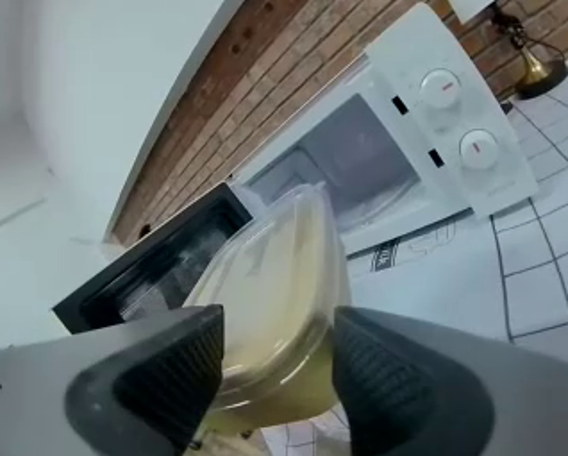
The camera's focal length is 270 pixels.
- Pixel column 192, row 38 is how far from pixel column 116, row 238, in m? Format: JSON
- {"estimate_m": 2.31}
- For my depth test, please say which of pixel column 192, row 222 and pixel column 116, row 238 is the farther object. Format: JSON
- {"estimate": "pixel column 116, row 238"}
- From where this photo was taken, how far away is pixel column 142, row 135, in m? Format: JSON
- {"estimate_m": 1.09}
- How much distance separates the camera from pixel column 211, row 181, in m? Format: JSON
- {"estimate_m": 1.24}
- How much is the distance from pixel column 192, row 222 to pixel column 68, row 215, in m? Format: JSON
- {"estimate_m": 2.61}
